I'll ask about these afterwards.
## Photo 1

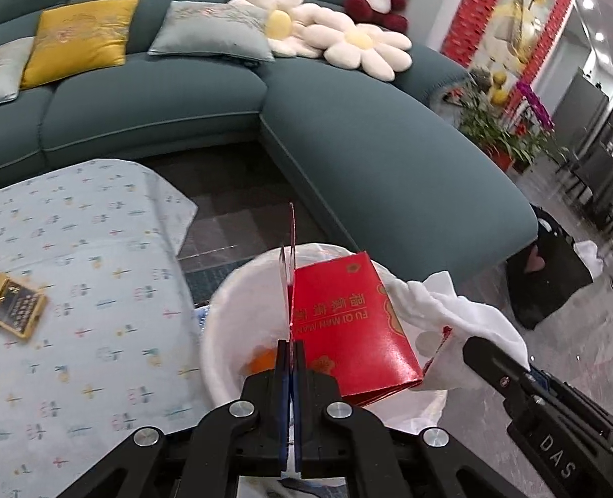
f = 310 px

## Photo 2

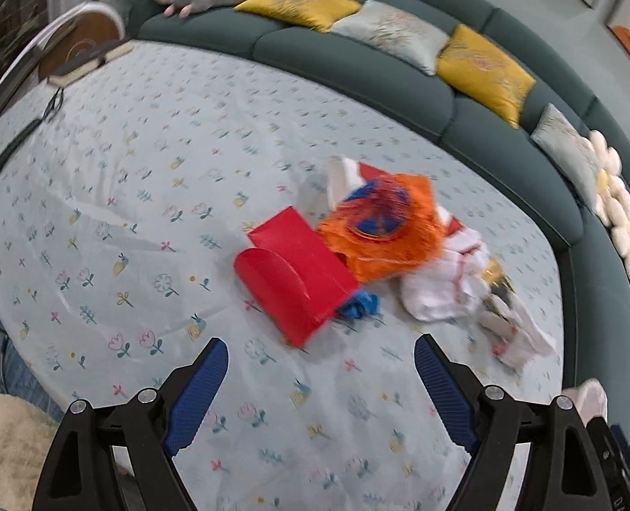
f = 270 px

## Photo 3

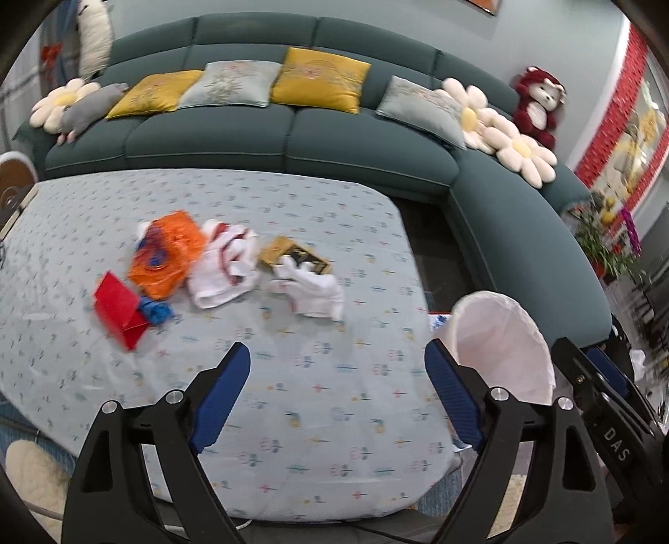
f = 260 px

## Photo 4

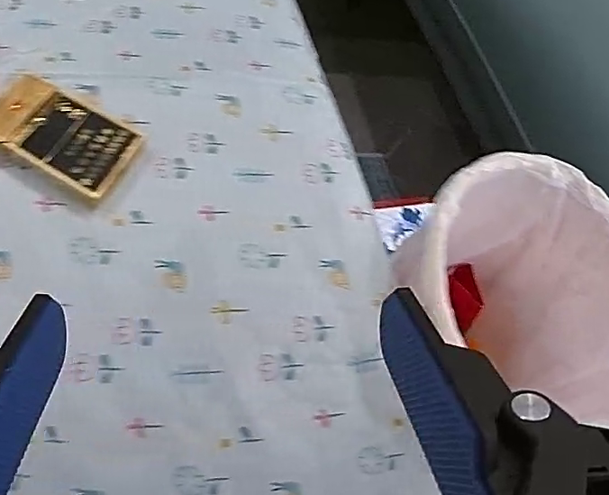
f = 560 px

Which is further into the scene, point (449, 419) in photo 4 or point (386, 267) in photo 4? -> point (386, 267) in photo 4
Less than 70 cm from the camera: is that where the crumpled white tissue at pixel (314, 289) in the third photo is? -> yes
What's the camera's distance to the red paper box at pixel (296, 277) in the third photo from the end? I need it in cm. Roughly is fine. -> around 19 cm
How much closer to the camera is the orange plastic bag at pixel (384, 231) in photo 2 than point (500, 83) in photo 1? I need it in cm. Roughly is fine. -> 155 cm
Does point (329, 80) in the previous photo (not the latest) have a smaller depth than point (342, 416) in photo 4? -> no
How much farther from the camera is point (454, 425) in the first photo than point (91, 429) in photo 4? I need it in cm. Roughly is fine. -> 46 cm
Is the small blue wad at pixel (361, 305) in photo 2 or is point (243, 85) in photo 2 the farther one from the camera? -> point (243, 85) in photo 2
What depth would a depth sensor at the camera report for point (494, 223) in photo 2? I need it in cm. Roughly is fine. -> around 36 cm
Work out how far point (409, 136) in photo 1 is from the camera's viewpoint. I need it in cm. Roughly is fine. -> around 79 cm
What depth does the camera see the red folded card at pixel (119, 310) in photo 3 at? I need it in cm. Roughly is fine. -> around 22 cm
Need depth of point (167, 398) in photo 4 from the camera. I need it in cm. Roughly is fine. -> around 27 cm
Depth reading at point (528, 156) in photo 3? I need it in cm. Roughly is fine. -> around 106 cm
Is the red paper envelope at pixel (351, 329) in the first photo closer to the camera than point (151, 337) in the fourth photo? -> yes
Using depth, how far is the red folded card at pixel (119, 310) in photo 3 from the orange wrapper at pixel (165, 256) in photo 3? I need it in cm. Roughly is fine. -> around 9 cm
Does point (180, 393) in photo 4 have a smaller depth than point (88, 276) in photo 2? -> no
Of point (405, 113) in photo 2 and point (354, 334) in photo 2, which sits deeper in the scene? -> point (405, 113) in photo 2
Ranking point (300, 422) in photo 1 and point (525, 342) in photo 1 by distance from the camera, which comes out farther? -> point (525, 342) in photo 1
